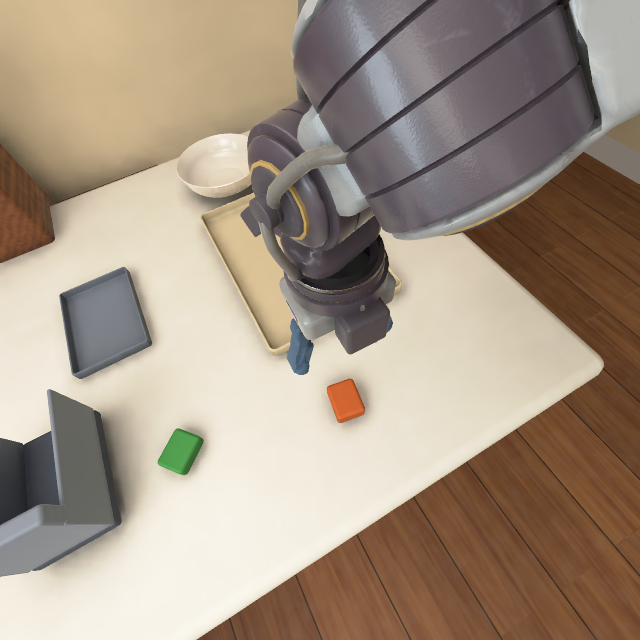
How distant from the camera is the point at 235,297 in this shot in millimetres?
597

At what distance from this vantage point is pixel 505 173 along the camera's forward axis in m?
0.08

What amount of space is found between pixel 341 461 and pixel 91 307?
0.50 m

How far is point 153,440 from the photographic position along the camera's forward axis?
1.579 ft

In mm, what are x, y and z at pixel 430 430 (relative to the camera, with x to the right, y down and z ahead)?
(147, 147, 458)

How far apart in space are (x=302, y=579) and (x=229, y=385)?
99.7 centimetres

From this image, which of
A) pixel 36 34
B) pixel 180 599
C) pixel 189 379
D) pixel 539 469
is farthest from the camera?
pixel 539 469

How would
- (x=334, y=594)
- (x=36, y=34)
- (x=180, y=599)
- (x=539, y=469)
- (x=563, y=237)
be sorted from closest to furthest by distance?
(x=180, y=599)
(x=36, y=34)
(x=334, y=594)
(x=539, y=469)
(x=563, y=237)

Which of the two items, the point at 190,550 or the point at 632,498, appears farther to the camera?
the point at 632,498

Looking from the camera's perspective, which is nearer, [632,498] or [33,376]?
[33,376]

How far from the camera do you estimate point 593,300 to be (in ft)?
5.22

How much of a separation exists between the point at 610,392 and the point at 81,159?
75.71 inches

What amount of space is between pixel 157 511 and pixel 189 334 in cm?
25.4

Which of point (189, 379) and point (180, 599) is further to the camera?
point (189, 379)

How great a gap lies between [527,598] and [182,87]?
172.5cm

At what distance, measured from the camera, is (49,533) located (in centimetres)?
33.4

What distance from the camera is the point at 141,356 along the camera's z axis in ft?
1.81

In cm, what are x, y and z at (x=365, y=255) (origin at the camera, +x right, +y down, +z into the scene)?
(3.3, -4.7, 24.9)

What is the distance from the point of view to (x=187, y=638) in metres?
0.38

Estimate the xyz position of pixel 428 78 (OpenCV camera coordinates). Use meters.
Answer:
(0.024, -0.054, 0.077)

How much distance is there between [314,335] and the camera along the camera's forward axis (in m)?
0.24

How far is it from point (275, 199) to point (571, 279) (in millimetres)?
1961

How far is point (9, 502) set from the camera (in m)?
0.40
